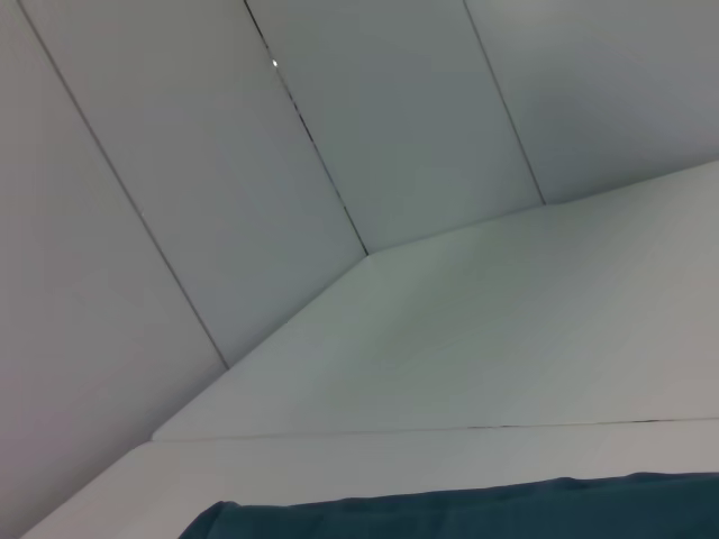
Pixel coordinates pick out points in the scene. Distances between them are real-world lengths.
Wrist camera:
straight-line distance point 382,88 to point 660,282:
25.6 inches
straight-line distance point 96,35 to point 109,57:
1.4 inches
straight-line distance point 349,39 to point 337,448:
29.6 inches
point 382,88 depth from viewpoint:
46.1 inches
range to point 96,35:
39.8 inches
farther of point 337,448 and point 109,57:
point 109,57
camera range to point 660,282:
26.4 inches
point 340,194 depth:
52.3 inches
